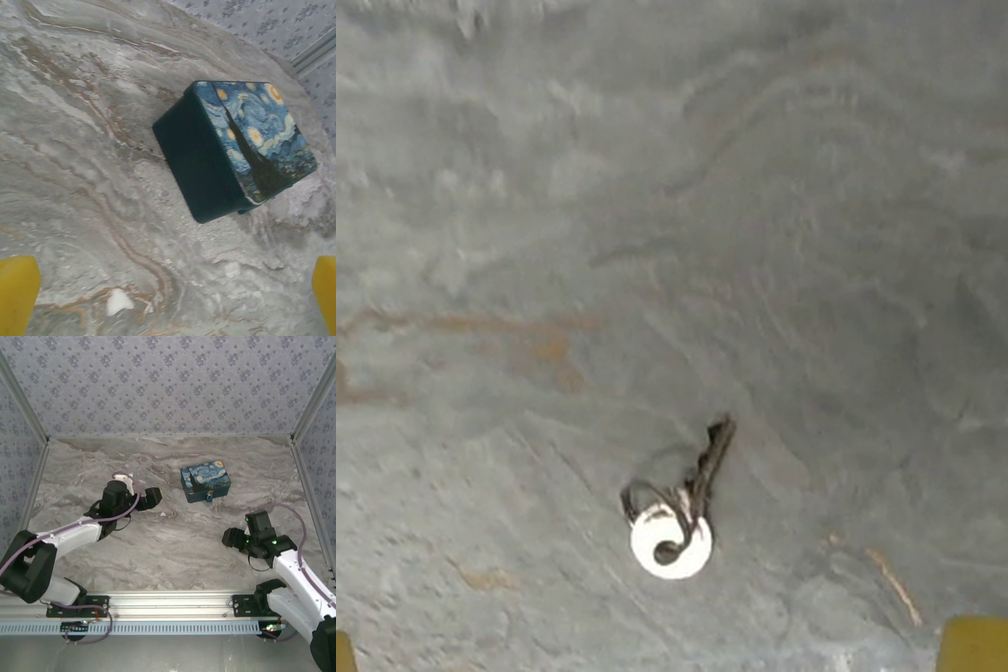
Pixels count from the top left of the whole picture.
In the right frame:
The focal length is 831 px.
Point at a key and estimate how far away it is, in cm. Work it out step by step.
Position in the image: (682, 505)
Edge pixels: (627, 483), (711, 499)
Apparent span = √((711 - 627)² + (499 - 483)²) = 86 px
Physical span ≈ 1.6 cm
Depth = focal length · physical span / apparent span = 831 · 1.6 / 86 = 15.5 cm
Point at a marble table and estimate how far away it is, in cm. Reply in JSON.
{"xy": [384, 160], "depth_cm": 16.7}
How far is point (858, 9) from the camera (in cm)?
13.1
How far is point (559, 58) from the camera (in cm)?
15.1
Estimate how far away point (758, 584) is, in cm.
14.4
